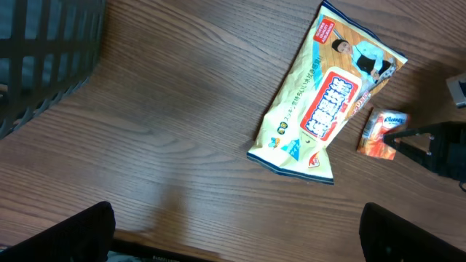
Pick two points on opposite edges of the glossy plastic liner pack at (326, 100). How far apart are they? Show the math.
Actual span ≈ 22.5 cm
Endpoints: (286, 175), (365, 29)
Apparent span = √((365 - 286)² + (175 - 29)²) = 166 px
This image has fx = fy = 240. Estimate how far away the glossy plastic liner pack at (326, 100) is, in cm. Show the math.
Depth = focal length · actual span / apparent span = 240 · 22.5 / 166 = 32.5 cm
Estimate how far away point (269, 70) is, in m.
0.327
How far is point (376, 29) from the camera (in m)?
0.327
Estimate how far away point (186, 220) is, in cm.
39.0
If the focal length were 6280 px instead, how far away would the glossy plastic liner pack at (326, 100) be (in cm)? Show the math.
Depth = focal length · actual span / apparent span = 6280 · 22.5 / 166 = 851.2 cm
